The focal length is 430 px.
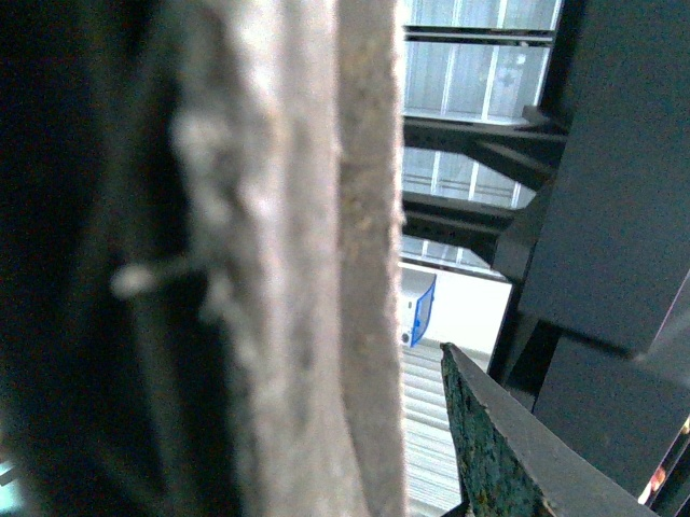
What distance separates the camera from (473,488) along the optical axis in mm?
80

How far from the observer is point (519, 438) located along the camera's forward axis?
0.067 metres
